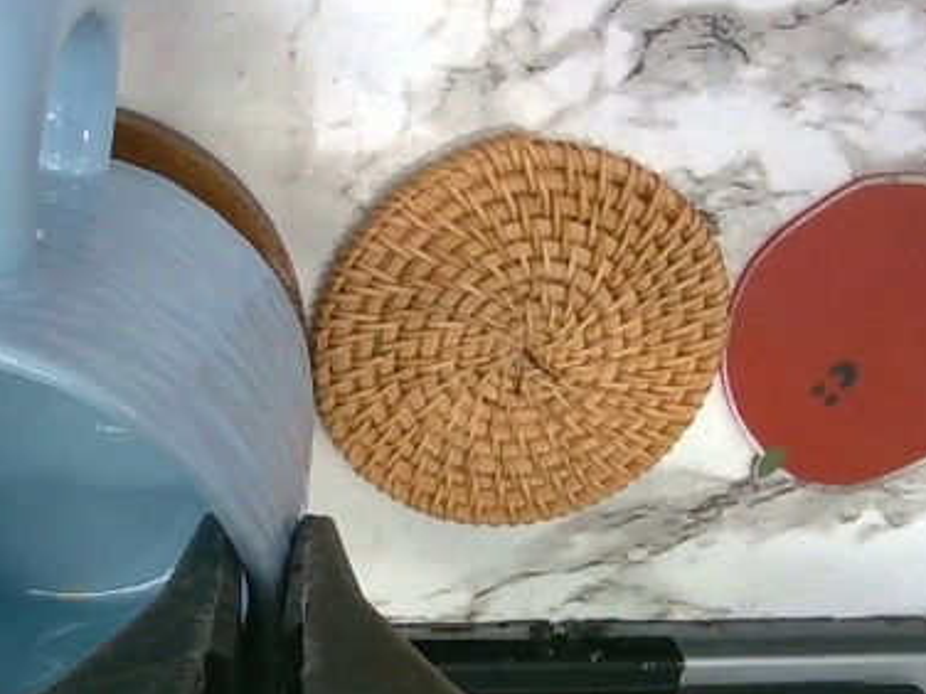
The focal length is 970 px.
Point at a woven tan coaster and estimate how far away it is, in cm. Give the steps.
Position in the image: (523, 313)
Endpoints: (399, 498), (639, 167)
Size in pixels = √((639 − 399)² + (498 − 167)²) = 409 px
Physical size ≈ 9.6 cm
Distance = focal length × physical size / size in pixels = 970 × 9.6 / 409 = 22.8 cm
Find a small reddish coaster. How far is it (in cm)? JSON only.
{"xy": [885, 313], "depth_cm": 23.7}
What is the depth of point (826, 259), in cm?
22.9
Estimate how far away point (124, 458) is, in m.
0.176
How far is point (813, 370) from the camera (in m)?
0.243
